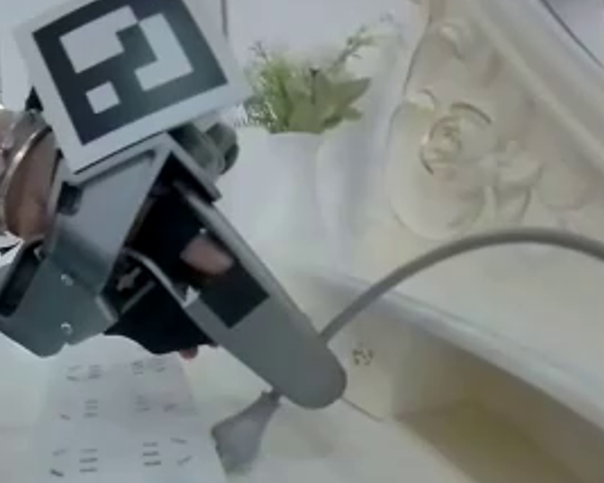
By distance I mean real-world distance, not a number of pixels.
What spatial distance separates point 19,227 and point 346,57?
1.248 feet

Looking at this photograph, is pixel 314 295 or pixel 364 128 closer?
pixel 314 295

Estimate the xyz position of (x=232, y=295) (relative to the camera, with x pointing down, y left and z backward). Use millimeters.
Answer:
(20, 26, -131)

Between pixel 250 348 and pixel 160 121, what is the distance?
92mm

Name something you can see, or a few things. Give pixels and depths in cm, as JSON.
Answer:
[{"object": "plug", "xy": [246, 429], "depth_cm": 19.2}]

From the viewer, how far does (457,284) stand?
0.31 metres

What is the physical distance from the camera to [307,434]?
0.20m

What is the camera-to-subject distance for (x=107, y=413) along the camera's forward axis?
0.15 meters

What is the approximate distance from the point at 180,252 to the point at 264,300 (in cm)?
3.7

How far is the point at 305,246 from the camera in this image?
0.42m

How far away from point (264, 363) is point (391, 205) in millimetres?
265

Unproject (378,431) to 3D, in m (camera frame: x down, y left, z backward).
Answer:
(0.120, -0.058, -0.218)

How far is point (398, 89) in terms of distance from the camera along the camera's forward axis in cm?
36.8

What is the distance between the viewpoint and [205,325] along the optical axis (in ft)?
0.43

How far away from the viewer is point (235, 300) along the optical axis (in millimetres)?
132

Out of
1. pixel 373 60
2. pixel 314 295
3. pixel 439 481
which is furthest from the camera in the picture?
pixel 373 60

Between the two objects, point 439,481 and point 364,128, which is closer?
point 439,481

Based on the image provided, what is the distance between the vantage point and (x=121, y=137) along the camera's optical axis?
9.9cm
